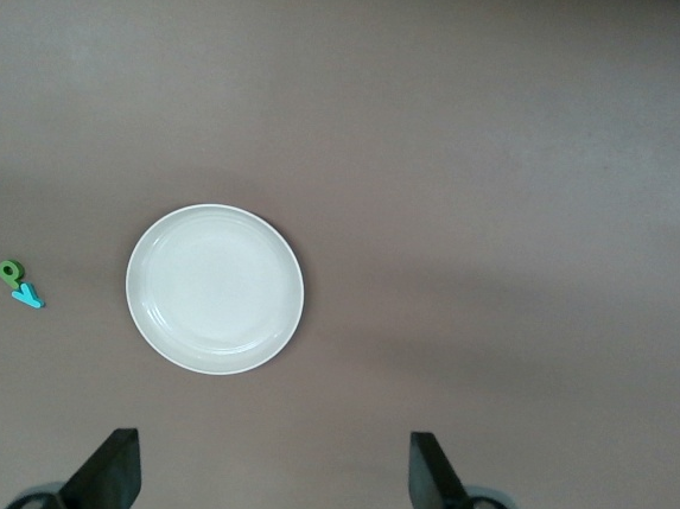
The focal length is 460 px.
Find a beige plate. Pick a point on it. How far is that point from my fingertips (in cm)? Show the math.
Where the fingertips would meet: at (279, 441), depth ≈ 16.4 cm
Beige plate: at (215, 288), depth ≈ 53.0 cm
Forward = object depth - fingertip depth = 53.0 - 16.4 = 36.6 cm
Right of the fingertips ≈ -9.7 cm
Down from the fingertips ≈ -4.3 cm
Straight-line distance = √(forward² + right² + down²) = √(36.6² + (-9.7)² + (-4.3)²) = 38.1 cm
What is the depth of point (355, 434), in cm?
57.8
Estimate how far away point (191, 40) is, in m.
0.469
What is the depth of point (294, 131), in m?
0.490
